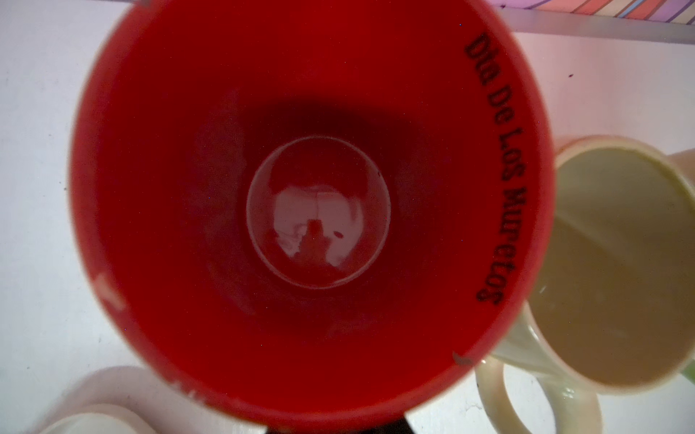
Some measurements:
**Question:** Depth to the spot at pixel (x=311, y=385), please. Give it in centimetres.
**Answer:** 6.1 cm

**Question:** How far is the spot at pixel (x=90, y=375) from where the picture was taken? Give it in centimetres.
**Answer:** 14.7 cm

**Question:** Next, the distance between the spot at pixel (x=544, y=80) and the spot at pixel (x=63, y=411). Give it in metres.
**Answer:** 0.383 m

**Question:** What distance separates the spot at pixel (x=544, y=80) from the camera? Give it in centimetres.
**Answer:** 18.5 cm

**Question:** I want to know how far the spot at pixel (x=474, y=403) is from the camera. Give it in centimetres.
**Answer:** 16.9 cm

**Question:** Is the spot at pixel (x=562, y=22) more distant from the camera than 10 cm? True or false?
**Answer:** true

